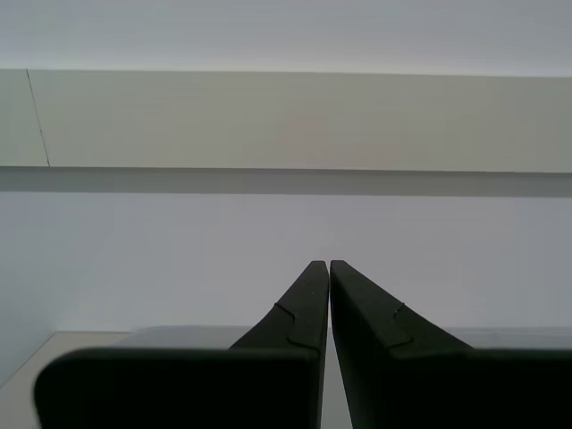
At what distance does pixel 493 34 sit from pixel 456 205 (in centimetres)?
22.7

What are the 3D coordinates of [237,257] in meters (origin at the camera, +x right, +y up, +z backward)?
(-0.088, -0.063, -0.546)

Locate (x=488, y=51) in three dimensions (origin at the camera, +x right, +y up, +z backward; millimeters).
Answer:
(243, 207, -435)

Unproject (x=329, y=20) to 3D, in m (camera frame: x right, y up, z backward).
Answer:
(0.043, 0.239, -0.423)

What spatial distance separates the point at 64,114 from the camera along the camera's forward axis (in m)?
0.42

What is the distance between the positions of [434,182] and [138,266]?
18.44 inches

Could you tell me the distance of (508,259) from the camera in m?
0.55

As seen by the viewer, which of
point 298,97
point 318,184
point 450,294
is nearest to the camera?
point 298,97

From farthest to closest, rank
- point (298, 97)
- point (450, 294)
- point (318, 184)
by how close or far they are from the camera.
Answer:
point (450, 294) → point (318, 184) → point (298, 97)

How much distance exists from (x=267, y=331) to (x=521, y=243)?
1.970 feet

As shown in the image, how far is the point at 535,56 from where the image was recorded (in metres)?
0.44

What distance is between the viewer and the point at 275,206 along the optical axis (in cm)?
51.9

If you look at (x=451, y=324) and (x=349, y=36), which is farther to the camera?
(x=451, y=324)

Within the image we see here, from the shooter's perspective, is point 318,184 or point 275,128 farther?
point 318,184

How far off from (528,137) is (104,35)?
54.5 cm

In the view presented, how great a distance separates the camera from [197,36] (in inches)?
16.88

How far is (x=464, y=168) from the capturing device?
1.493 feet

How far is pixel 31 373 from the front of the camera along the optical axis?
0.51 meters

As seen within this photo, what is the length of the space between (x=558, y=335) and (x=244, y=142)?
59.3 centimetres

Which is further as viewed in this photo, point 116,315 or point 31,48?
point 116,315

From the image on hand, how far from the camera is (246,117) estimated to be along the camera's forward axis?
1.407ft

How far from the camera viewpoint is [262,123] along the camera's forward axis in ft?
1.42
